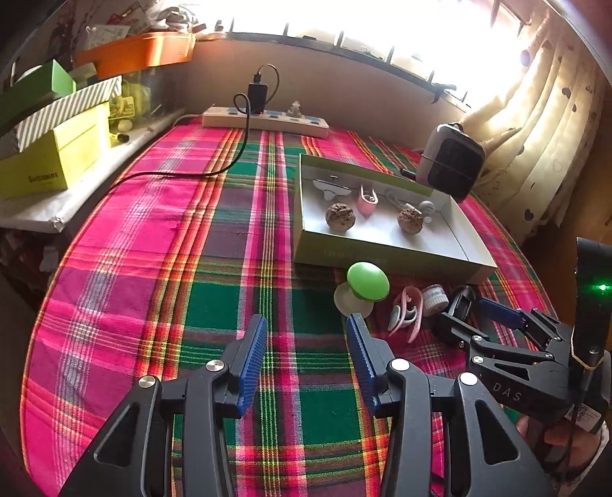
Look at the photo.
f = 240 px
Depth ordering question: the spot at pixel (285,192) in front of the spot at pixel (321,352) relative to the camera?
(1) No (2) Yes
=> (1)
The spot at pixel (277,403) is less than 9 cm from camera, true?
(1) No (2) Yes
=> (1)
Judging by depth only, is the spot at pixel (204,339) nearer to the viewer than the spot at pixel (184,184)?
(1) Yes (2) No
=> (1)
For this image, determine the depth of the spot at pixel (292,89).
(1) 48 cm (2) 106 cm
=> (1)
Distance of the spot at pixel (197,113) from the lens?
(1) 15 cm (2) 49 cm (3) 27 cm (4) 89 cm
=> (2)
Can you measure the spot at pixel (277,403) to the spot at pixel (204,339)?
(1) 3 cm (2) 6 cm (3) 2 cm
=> (2)
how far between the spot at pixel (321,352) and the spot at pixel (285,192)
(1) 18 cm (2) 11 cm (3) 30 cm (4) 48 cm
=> (1)
